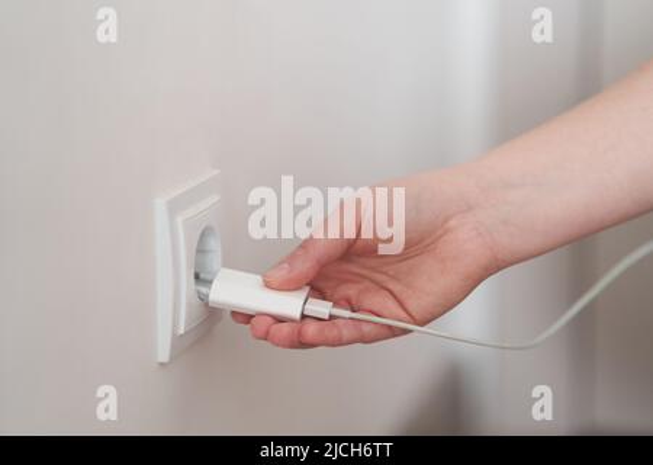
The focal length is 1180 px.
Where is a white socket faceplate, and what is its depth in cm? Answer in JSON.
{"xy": [182, 263], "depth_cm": 57.2}
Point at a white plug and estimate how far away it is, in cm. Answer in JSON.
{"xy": [260, 297], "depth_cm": 56.8}
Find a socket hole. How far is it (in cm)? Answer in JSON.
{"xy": [206, 262], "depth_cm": 61.0}
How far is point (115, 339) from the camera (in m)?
0.538
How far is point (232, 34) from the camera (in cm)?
60.3
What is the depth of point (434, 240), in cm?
64.6
